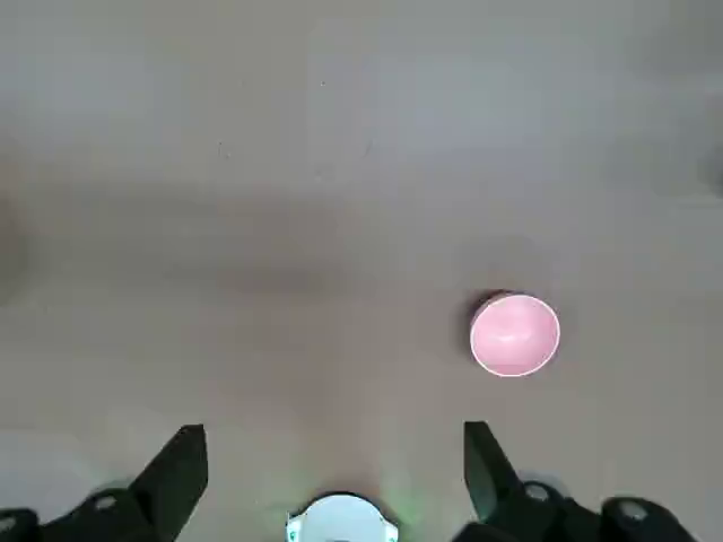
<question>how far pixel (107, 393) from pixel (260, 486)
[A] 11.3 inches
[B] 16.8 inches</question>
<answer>[A]</answer>
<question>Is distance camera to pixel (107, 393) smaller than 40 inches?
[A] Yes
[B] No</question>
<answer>[A]</answer>
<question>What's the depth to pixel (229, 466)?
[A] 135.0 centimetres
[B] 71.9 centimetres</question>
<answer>[B]</answer>
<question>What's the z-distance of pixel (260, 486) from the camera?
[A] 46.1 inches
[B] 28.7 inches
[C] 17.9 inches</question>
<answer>[B]</answer>
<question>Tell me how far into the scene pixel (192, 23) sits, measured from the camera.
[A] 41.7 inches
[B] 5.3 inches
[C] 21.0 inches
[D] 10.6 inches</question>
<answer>[C]</answer>
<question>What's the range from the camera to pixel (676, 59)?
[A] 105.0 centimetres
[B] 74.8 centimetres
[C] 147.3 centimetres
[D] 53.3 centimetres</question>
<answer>[D]</answer>
